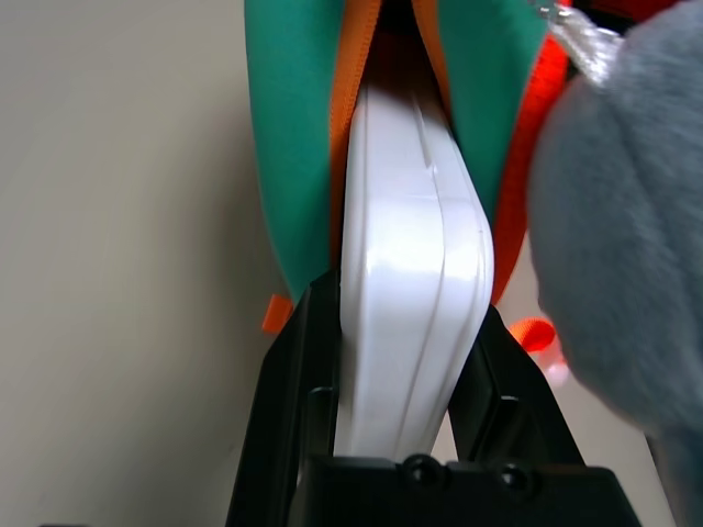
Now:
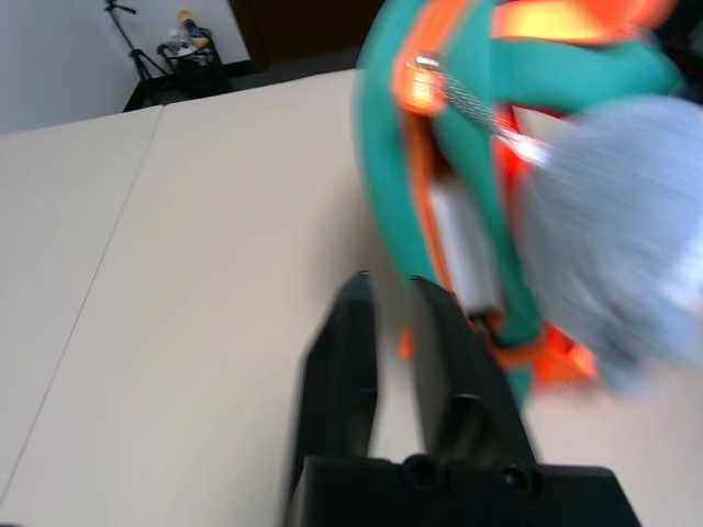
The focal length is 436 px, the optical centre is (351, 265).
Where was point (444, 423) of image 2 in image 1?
on the gripper
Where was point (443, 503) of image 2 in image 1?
on the gripper
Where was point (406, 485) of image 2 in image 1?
on the gripper
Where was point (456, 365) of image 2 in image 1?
on the gripper
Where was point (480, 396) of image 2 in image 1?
on the gripper
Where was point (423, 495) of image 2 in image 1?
on the gripper
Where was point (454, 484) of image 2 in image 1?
on the gripper
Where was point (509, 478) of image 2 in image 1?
on the gripper
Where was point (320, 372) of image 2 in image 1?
on the gripper
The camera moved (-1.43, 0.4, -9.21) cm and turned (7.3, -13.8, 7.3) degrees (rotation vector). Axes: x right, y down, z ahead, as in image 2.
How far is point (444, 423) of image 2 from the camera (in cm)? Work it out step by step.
Same point in image 1: it moves with the camera, so can't triangulate
Estimated depth ≈ 8.6 cm
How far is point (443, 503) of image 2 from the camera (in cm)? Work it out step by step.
Same point in image 1: it moves with the camera, so can't triangulate
Estimated depth ≈ 5.8 cm
